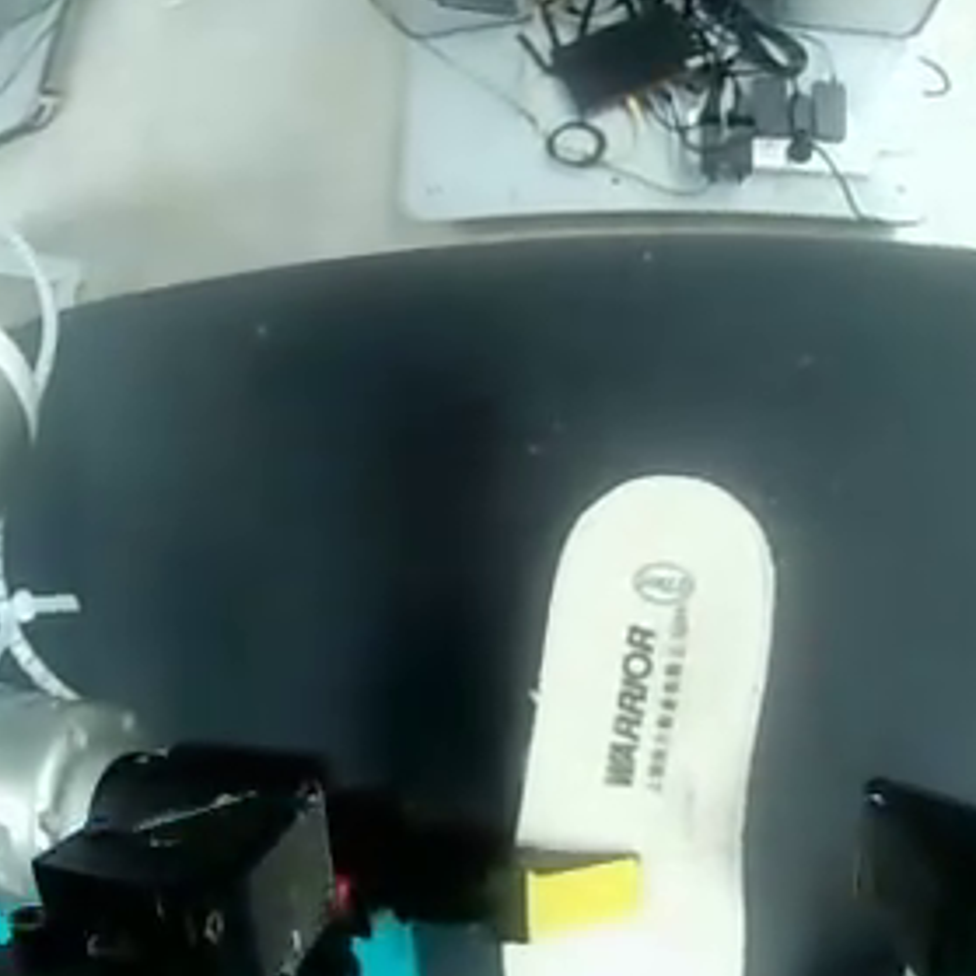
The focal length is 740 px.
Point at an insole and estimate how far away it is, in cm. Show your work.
Position in the image: (666, 589)
Opposite edges: (525, 789), (742, 807)
Apparent span = sqrt((742 - 525)^2 + (807 - 789)^2) = 218 px
Physical span ≈ 6.8 cm
Depth = focal length * physical span / apparent span = 740 * 6.8 / 218 = 23.1 cm
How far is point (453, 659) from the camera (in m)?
0.414
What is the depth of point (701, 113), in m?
0.896
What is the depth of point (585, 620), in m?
0.217
